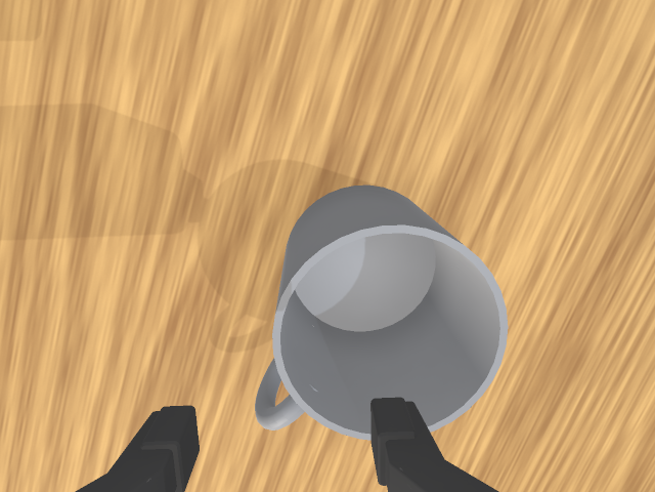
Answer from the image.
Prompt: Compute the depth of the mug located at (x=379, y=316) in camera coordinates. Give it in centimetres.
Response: Estimated at 28 centimetres.

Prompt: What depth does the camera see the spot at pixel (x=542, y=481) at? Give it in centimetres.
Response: Roughly 32 centimetres.

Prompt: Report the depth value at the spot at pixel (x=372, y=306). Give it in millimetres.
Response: 280 millimetres, roughly.

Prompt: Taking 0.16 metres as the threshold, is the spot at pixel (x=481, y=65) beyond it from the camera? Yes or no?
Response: Yes.

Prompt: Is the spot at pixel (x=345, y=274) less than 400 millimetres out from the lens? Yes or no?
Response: Yes.

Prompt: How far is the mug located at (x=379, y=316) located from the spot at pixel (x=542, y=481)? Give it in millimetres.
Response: Best guess: 173 millimetres.

